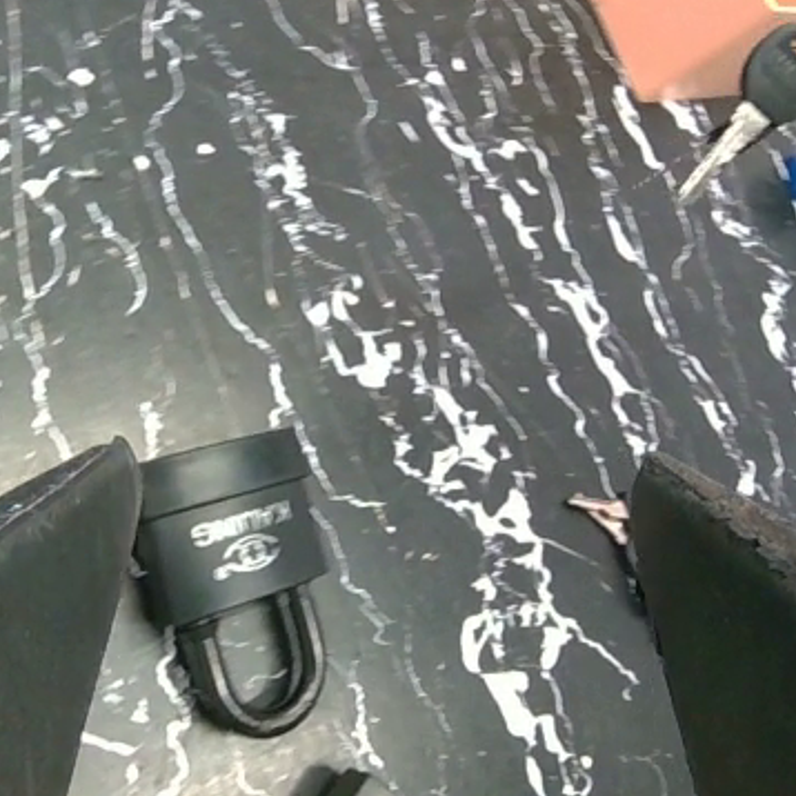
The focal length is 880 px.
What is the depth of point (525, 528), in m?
0.352
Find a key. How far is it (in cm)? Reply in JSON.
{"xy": [788, 70], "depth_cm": 26.5}
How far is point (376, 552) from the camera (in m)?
0.309
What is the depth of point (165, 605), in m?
0.244
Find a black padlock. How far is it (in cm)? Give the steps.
Location: (230, 536)
Opposite edges: (211, 448), (262, 735)
Size in the image = √((262 − 211)² + (735 − 448)²) = 291 px
Actual size ≈ 8.5 cm
Distance = focal length × actual size ÷ size in the image = 880 × 8.5 ÷ 291 = 25.7 cm
